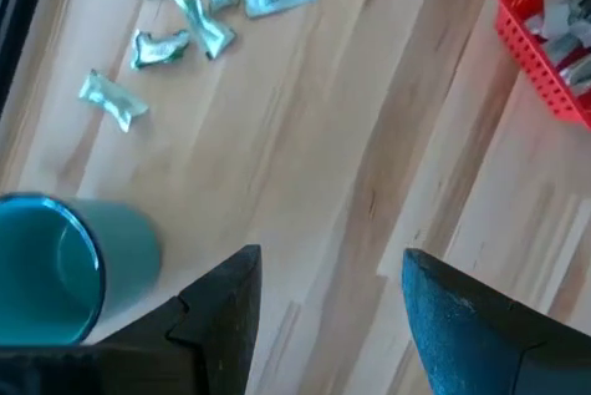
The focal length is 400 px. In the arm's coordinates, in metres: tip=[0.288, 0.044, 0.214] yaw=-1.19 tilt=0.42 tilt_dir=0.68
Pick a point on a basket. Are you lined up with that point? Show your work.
Basket: at (585, 46)
Going straight down, the gripper lands at: (352, 236)
Error right in the image: about 0.173 m
Error up in the image: about 0.139 m
Image right, in the arm's axes = (cos(yaw), sin(yaw)) = (cos(-1.19), sin(-1.19)) = (0.372, -0.928)
Image up, in the arm's axes = (-sin(yaw), cos(yaw)) = (0.928, 0.372)
Move = error right * image right + error up * image up = 0.173 * (0.372, -0.928) + 0.139 * (0.928, 0.372) = (0.193, -0.109) m
Goal = tip + move = (0.288, 0.044) + (0.193, -0.109) = (0.481, -0.065) m
Length of the move = sqrt(0.193^2 + (-0.109)^2) = 0.222 m
Lined up (within 0.02 m)? 0.222 >= 0.02, so no
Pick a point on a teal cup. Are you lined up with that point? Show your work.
Teal cup: at (31, 271)
Going straight down, the gripper lands at: (352, 236)
Error right in the image: about -0.254 m
Error up in the image: about -0.026 m
Image right, in the arm's axes = (cos(yaw), sin(yaw)) = (cos(-1.19), sin(-1.19)) = (0.372, -0.928)
Image up, in the arm's axes = (-sin(yaw), cos(yaw)) = (0.928, 0.372)
Move = error right * image right + error up * image up = -0.254 * (0.372, -0.928) + (-0.026) * (0.928, 0.372) = (-0.119, 0.226) m
Goal = tip + move = (0.288, 0.044) + (-0.119, 0.226) = (0.169, 0.270) m
Length of the move = sqrt((-0.119)^2 + 0.226^2) = 0.255 m
Lined up (within 0.02 m)? 0.255 >= 0.02, so no
